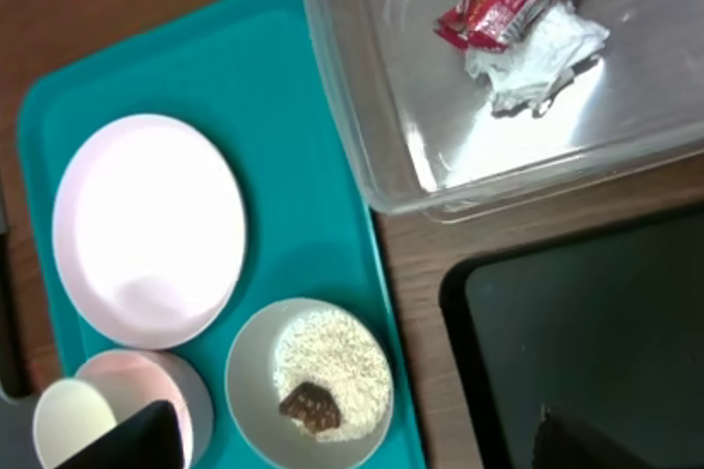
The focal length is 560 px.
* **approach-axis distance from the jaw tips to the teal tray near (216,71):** 0.381 m
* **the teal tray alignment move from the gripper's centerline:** 0.112 m left; 0.004 m up
